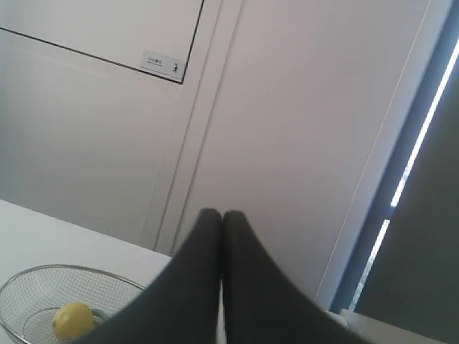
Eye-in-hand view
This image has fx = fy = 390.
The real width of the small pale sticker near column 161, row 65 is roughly 6.5 cm.
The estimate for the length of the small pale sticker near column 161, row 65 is 14.1 cm.
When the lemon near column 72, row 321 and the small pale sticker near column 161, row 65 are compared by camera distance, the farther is the small pale sticker.
